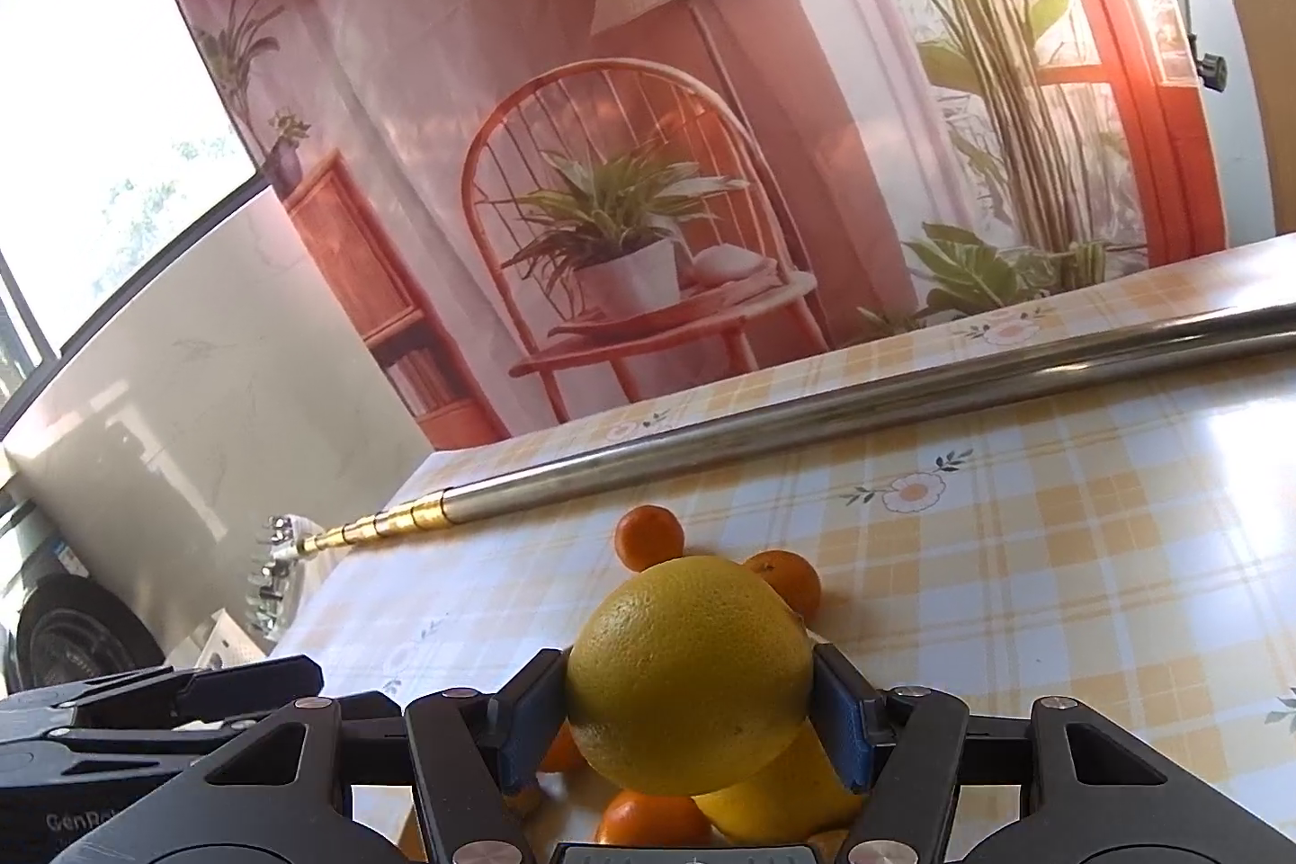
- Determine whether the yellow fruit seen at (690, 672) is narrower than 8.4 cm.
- Yes
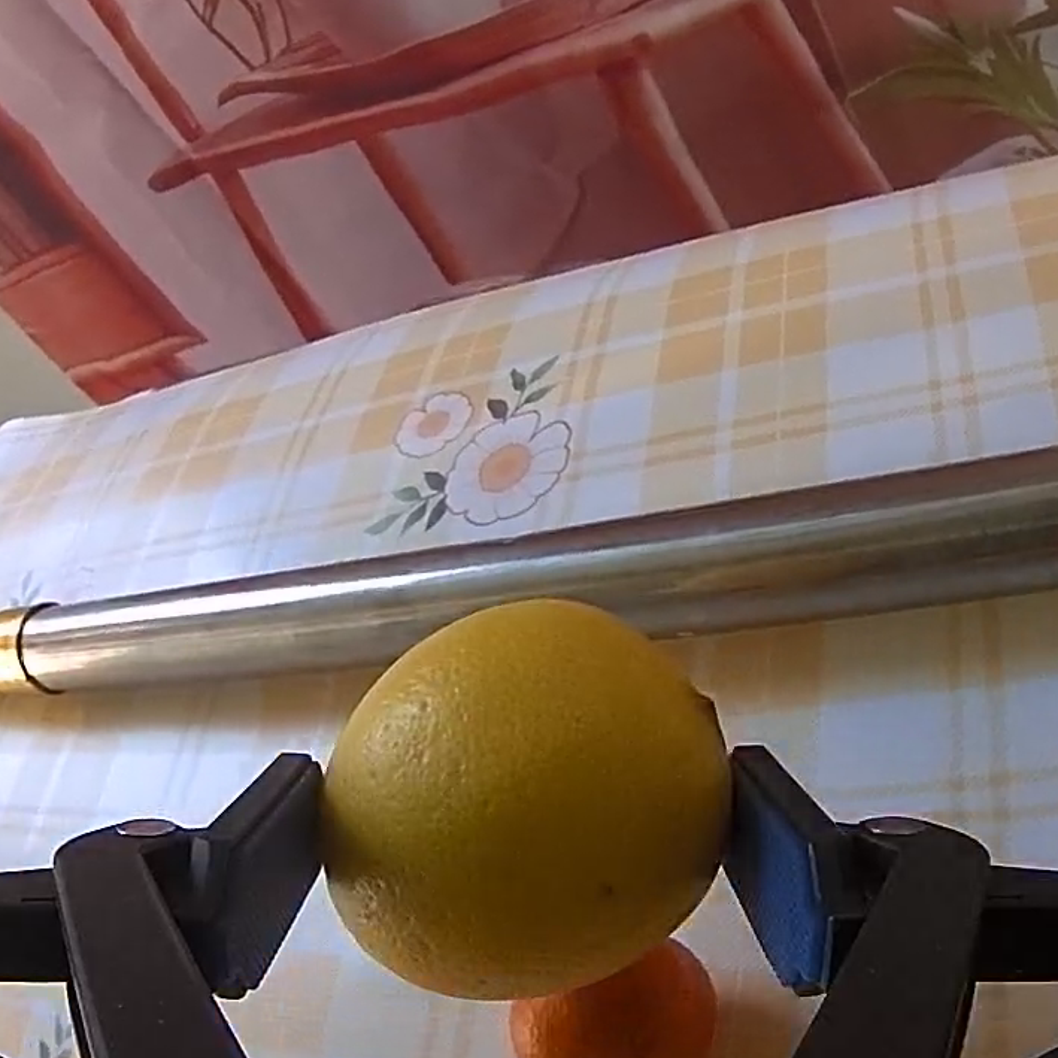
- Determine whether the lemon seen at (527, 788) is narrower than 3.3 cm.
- No
